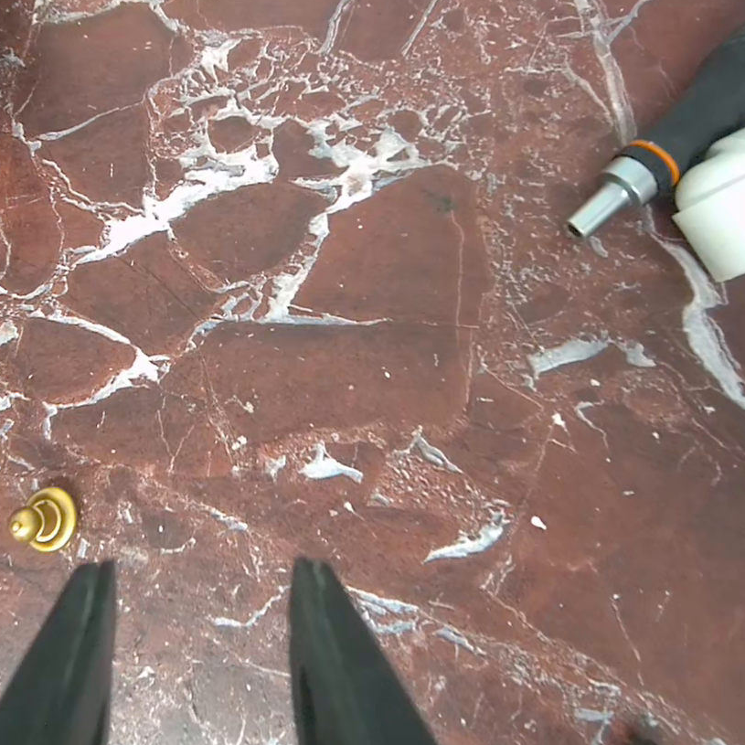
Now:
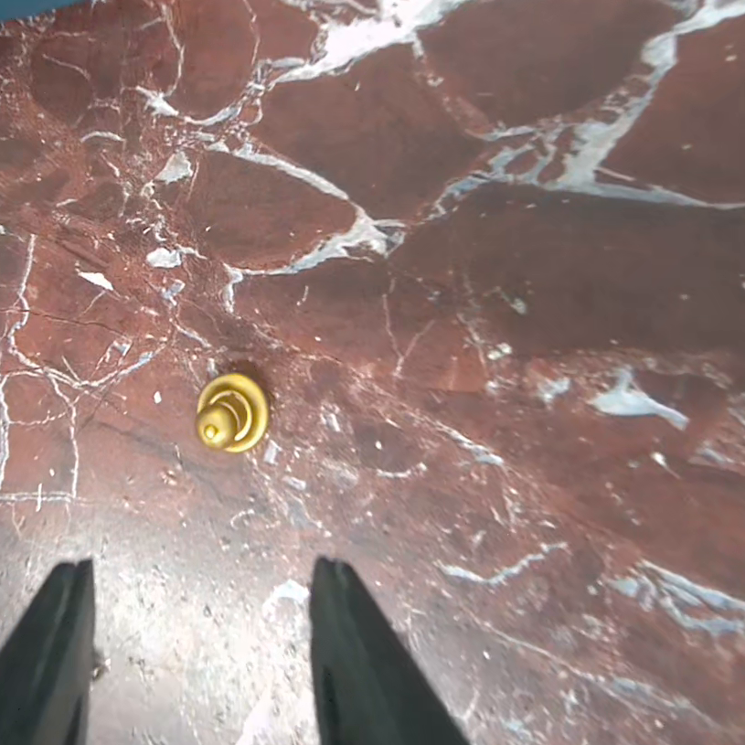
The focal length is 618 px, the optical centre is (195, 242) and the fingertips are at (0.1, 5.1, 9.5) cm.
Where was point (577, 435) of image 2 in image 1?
[294, 498]
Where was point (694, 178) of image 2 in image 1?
[348, 306]
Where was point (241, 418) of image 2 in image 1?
[51, 521]
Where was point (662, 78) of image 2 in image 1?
[322, 242]
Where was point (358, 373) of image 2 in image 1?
[143, 474]
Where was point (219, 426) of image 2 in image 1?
[34, 529]
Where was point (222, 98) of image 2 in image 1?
[39, 278]
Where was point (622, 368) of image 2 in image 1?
[318, 443]
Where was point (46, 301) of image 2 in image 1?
out of view
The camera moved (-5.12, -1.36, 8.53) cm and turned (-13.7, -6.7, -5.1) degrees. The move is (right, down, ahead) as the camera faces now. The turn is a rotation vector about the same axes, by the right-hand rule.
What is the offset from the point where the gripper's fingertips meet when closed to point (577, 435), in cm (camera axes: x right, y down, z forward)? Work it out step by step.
Same point in image 1: (294, 498)
Lens distortion: small
With the camera's turn undone = (294, 498) rotated by (13.7, 6.7, 5.1) degrees = (345, 352)
Parallax in x = 345 - 577 = -232 px
Pixels from centre = 345 - 195 = 150 px
Depth = (focal length * move right - pixels from centre * move ahead) / parallax = (618 * (-5.12) - 150 * 8.53) / (-232) = (-3164.16 - 1279.5) / (-232) = -4443.66 / (-232) = 19.2 cm
Right of the camera ≈ 11.9 cm
Down from the camera ≈ 5.6 cm
From the fingertips = (right, down, depth) - fingertips = (11.9, 5.6, 19.2) - (0.1, 5.1, 9.5) = (11.8, 0.5, 9.7) cm
Would the fingertips close on that exact spot? no
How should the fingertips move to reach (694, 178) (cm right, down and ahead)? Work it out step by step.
Same point in image 1: (348, 306)
Lens distortion: small
With the camera's turn undone = (348, 306) rotated by (13.7, 6.7, 5.1) degrees = (428, 174)
Parallax in x = 428 - 694 = -266 px
Pixels from centre = 428 - 195 = 233 px
Depth = (focal length * move right - pixels from centre * move ahead) / parallax = (618 * (-5.12) - 233 * 8.53) / (-266) = (-3164.16 - 1987.49) / (-266) = -5151.65 / (-266) = 19.4 cm
Right of the camera = (x - centre x) * depth / focal length = (694 - 195) * 19.4 / 618 = 15.7 cm
Down from the camera = (y - centre y) * depth / focal length = (178 - 242) * 19.4 / 618 = -2.0 cm
From the fingertips = (right, down, depth) - fingertips = (15.7, -2.0, 19.4) - (0.1, 5.1, 9.5) = (15.6, -7.1, 9.9) cm
Would the fingertips close on that exact spot? no
